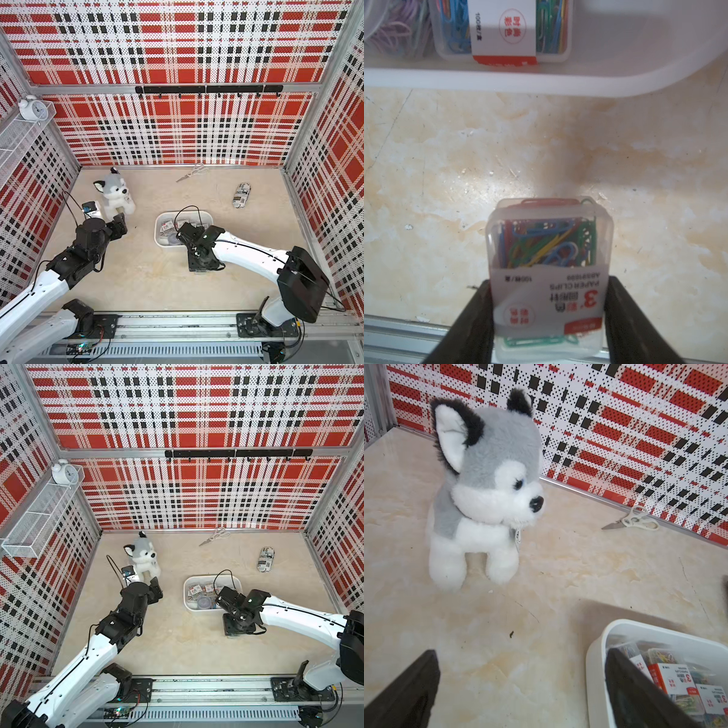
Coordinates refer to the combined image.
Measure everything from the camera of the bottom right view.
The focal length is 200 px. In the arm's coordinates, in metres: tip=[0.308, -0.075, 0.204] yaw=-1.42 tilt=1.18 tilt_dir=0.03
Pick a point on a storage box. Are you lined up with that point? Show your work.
Storage box: pixel (597, 679)
Where the gripper would land if lowered straight down: (473, 698)
Gap right in the image ~ 0.139 m
Gap up in the image ~ 0.018 m
Image right, in the arm's axes = (cos(yaw), sin(yaw)) = (cos(-1.42), sin(-1.42)) = (0.150, -0.989)
Image up, in the arm's axes = (-sin(yaw), cos(yaw)) = (0.989, 0.150)
Move = gap right * image right + gap up * image up = 0.139 * (0.150, -0.989) + 0.018 * (0.989, 0.150) = (0.039, -0.135) m
Goal = tip + move = (0.308, -0.075) + (0.039, -0.135) = (0.347, -0.210) m
Length of the move = sqrt(0.039**2 + (-0.135)**2) = 0.141 m
Lined up (within 0.02 m)? 0.141 >= 0.02, so no
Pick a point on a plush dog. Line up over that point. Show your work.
Plush dog: pixel (487, 497)
Where the gripper would land if lowered straight down: (473, 698)
Gap right in the image ~ -0.025 m (measured parallel to the ground, though from here the point appears right of the landing spot)
Gap up in the image ~ 0.137 m
Image right, in the arm's axes = (cos(yaw), sin(yaw)) = (cos(-1.42), sin(-1.42)) = (0.150, -0.989)
Image up, in the arm's axes = (-sin(yaw), cos(yaw)) = (0.989, 0.150)
Move = gap right * image right + gap up * image up = -0.025 * (0.150, -0.989) + 0.137 * (0.989, 0.150) = (0.132, 0.045) m
Goal = tip + move = (0.308, -0.075) + (0.132, 0.045) = (0.440, -0.030) m
Length of the move = sqrt(0.132**2 + 0.045**2) = 0.139 m
Lined up before moving (within 0.02 m)? 0.139 >= 0.02, so no
